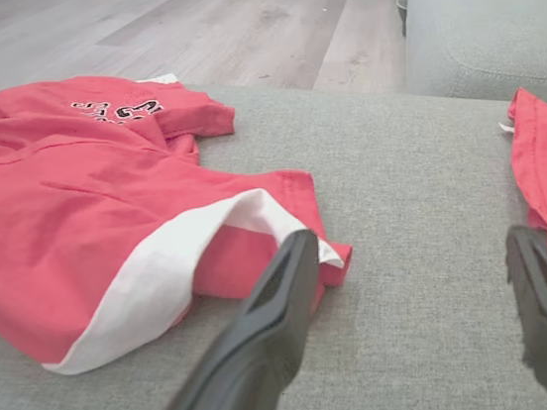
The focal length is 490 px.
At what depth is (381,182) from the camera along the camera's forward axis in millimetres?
314

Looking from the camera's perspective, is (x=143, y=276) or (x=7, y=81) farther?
(x=7, y=81)

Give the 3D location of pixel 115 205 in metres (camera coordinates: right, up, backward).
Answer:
(-0.076, 0.000, -0.272)

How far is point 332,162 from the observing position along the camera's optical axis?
342mm

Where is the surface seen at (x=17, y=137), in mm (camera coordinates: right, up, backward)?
(-163, 45, -369)

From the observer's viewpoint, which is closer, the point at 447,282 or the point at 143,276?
the point at 143,276

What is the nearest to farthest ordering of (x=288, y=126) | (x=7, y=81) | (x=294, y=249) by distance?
1. (x=294, y=249)
2. (x=288, y=126)
3. (x=7, y=81)

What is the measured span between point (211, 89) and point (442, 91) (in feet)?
1.121

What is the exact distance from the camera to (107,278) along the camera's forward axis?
21.3 centimetres

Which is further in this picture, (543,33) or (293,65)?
(293,65)

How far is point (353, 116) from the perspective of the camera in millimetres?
409

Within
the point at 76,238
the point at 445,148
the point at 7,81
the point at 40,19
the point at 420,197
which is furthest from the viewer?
the point at 40,19

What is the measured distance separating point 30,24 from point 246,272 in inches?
79.42

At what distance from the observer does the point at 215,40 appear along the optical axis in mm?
1785

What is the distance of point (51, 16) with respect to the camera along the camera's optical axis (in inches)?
80.17

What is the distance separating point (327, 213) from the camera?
0.961 ft

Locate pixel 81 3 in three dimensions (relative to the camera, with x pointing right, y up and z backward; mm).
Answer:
(-747, 811, -2184)

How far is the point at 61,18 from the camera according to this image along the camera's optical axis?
2016mm

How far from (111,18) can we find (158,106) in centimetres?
176.2

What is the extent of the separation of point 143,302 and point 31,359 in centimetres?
6.9

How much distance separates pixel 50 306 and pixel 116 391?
4.3 cm

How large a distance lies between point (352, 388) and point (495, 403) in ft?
0.198

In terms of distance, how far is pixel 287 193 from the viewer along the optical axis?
0.291m
